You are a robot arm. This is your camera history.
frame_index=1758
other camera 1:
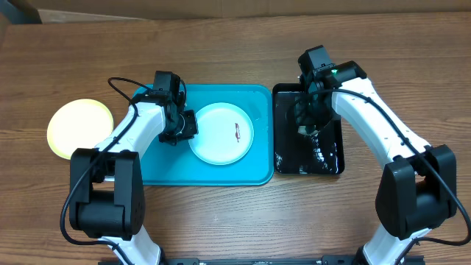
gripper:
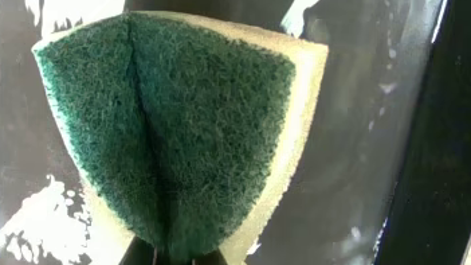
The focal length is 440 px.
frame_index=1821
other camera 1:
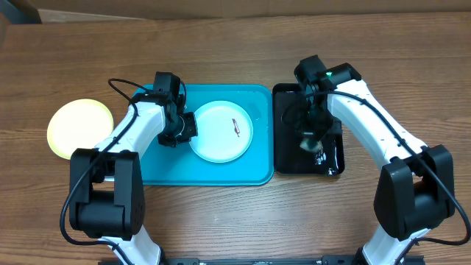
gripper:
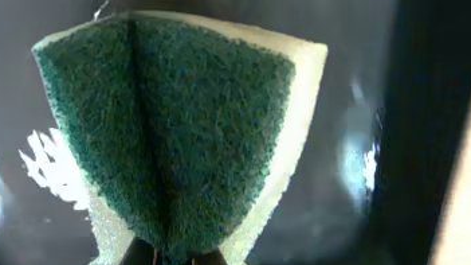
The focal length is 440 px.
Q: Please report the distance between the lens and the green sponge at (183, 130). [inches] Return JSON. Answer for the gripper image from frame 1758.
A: {"estimate_in": 3.4}
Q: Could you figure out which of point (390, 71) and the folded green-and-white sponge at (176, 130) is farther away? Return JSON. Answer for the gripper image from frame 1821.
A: {"estimate": "point (390, 71)"}
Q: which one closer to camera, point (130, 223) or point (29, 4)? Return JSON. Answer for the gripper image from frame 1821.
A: {"estimate": "point (130, 223)"}
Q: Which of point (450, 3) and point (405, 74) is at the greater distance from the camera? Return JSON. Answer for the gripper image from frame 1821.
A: {"estimate": "point (405, 74)"}
